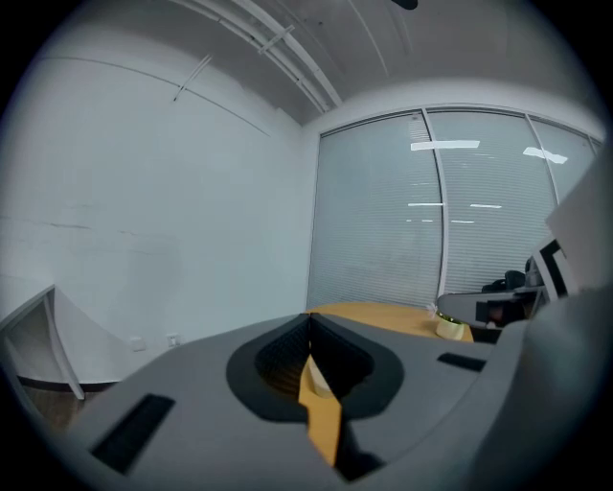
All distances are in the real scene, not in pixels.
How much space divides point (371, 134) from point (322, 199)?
2.518 ft

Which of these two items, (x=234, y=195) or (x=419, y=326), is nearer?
(x=419, y=326)

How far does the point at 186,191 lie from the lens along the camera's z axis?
27.29 inches

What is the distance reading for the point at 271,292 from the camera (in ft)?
4.061

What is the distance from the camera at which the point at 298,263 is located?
1.346 meters

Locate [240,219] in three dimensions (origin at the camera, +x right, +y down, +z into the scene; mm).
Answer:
(-493, -187, 997)

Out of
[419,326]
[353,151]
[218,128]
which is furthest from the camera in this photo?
[353,151]

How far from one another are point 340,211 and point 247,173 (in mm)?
817

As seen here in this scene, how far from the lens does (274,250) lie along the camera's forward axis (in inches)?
49.47

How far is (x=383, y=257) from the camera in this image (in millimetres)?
969

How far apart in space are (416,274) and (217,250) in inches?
52.85

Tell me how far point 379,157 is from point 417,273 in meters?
0.948

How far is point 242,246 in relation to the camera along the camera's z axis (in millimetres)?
1019

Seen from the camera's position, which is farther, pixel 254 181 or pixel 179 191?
pixel 254 181

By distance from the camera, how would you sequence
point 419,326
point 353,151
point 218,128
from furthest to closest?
point 353,151, point 218,128, point 419,326

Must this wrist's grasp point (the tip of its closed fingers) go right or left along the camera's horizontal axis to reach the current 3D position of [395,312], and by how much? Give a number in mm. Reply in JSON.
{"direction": "right", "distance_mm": 478}

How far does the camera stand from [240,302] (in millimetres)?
1008

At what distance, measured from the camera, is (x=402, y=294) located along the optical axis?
0.866 metres

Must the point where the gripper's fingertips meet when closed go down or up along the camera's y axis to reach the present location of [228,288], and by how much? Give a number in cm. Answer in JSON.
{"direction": "down", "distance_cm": 25.9}

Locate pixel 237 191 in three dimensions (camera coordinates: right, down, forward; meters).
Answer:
(-0.519, -0.391, 0.962)

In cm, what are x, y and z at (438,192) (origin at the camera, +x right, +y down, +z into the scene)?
(90.5, -36.4, 77.0)

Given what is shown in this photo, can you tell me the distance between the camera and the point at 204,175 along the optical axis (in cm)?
76.8

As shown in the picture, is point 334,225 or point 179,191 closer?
point 179,191

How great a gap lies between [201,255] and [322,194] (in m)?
1.099

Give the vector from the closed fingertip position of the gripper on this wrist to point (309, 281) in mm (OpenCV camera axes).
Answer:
(9, 287, 1196)

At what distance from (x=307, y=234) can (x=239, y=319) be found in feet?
3.044

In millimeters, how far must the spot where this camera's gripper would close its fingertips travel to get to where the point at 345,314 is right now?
661
